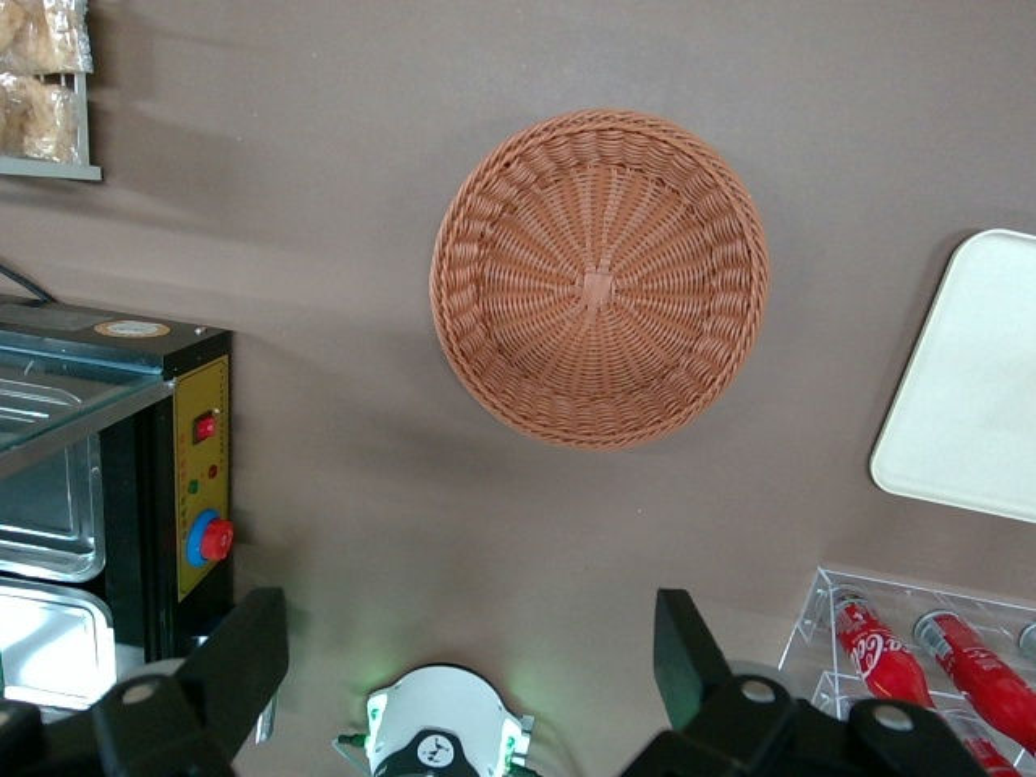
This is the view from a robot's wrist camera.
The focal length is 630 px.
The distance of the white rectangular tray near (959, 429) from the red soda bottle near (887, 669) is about 0.242 meters.
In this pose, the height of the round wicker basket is 0.055 meters.
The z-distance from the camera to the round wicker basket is 0.585 meters.
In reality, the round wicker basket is 0.290 meters wide.
